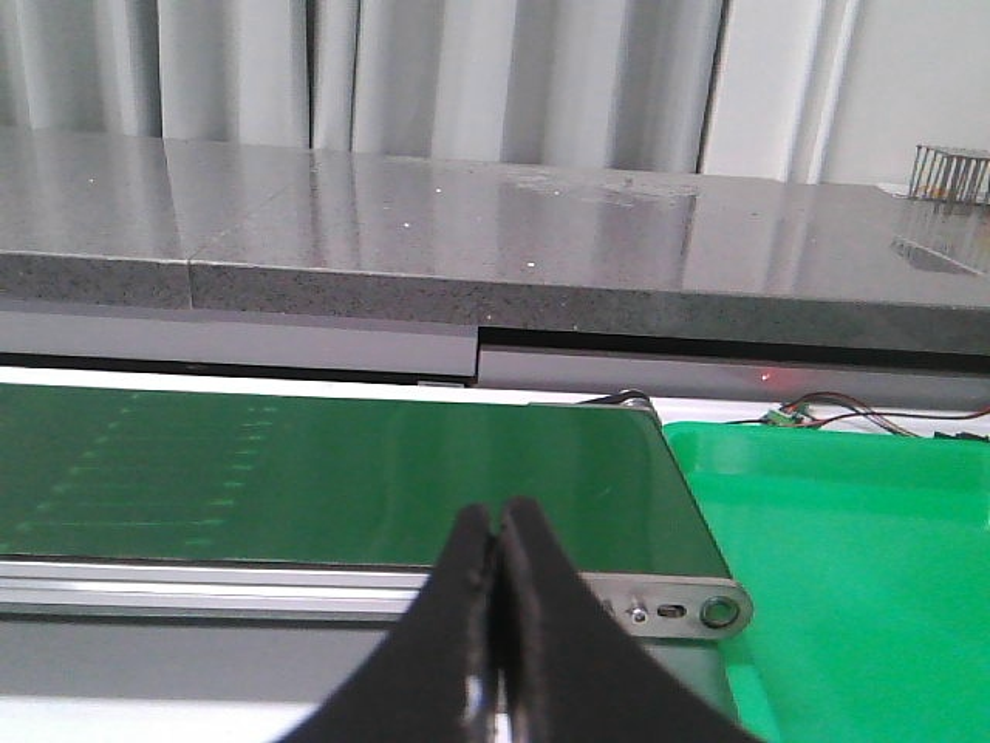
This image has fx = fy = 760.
1. Give the along-axis distance from the fingertip plane to the green tray near [854, 534]. I need it in centimeters. Answer in JSON.
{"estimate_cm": 30.5}
2. How far is the green tray near [854, 534] displaced sideways from the gripper fingers? I need it in centimeters. Answer in JSON. Positive means left.
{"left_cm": -21.7}
